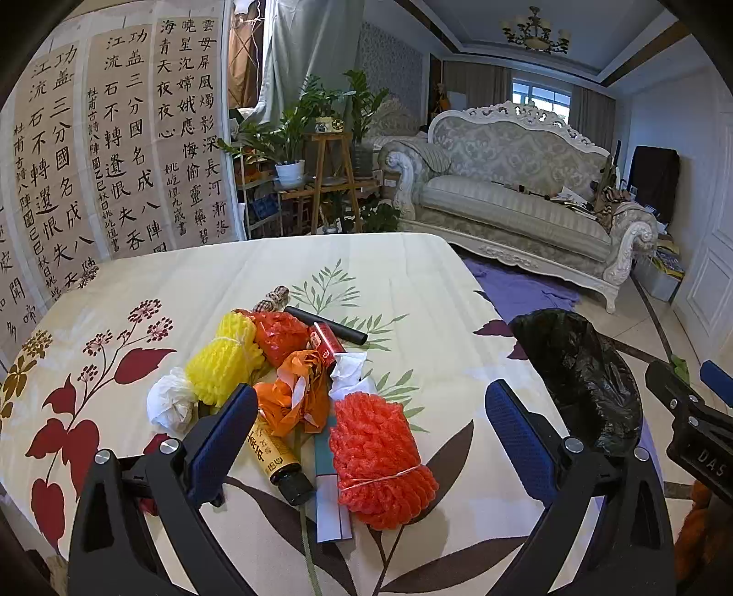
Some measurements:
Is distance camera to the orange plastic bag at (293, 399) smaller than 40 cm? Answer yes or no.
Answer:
yes
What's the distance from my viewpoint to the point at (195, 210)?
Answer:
94.8 cm
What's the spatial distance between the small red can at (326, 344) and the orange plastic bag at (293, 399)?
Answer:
8.4 cm
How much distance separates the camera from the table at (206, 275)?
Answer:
36.4 cm
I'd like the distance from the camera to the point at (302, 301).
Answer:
31.6 cm
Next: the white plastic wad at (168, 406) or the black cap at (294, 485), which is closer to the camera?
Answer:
the black cap
